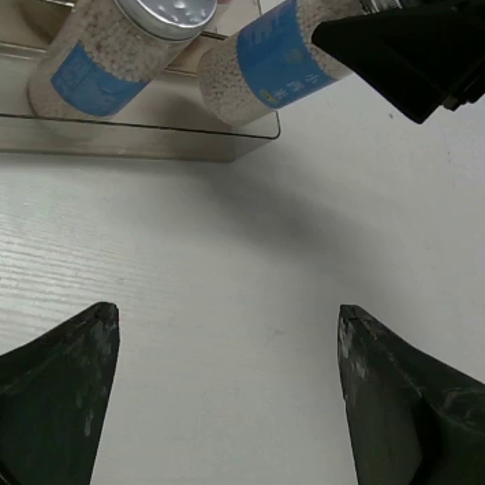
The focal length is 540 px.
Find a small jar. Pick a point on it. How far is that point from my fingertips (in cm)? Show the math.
Where the fingertips would meet: pixel (225, 315), depth ≈ 14.9 cm
Small jar: pixel (148, 3), depth ≈ 25.5 cm
Ahead = object depth − fingertip depth = 25.5 − 14.9 = 10.6 cm
Right of the fingertips ≈ -4.1 cm
Down from the fingertips ≈ -13.7 cm
Straight-line distance = √(ahead² + right² + down²) = √(10.6² + (-4.1)² + (-13.7)²) = 17.8 cm
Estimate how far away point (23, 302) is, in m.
0.340
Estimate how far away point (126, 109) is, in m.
0.411
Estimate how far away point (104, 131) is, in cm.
34.7
